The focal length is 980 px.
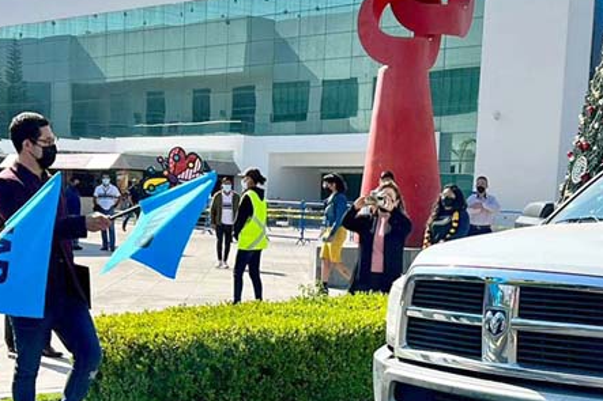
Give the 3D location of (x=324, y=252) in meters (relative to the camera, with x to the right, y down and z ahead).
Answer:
(0.33, 0.73, 13.76)

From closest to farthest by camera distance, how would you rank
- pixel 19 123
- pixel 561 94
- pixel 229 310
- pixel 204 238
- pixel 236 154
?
pixel 19 123 < pixel 229 310 < pixel 204 238 < pixel 561 94 < pixel 236 154

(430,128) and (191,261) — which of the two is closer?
(430,128)

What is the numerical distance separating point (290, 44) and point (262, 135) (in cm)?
553

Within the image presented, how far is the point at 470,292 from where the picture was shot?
4.67 meters

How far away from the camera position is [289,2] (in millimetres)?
56808

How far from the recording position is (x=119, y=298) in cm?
1363

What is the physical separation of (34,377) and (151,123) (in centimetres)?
6015

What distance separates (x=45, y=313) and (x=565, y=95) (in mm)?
39846

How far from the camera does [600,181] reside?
20.0 ft

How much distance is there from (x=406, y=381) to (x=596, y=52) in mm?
41554

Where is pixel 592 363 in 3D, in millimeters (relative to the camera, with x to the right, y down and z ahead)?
(1269, 710, 4202)

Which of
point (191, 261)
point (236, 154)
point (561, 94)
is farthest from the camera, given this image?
point (236, 154)

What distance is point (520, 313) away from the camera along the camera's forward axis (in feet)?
14.5

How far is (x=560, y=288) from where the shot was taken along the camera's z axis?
14.2ft

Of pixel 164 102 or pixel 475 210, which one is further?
pixel 164 102

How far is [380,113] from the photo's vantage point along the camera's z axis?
16.8 m

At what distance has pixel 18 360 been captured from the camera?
5.54m

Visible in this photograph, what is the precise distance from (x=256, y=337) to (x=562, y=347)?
8.25 feet

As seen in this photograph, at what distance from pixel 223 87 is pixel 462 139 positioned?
59.2 ft

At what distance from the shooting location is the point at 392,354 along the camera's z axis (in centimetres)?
510

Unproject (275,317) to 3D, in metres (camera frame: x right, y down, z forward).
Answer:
(-0.19, 0.86, 7.14)

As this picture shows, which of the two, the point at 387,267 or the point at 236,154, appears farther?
the point at 236,154
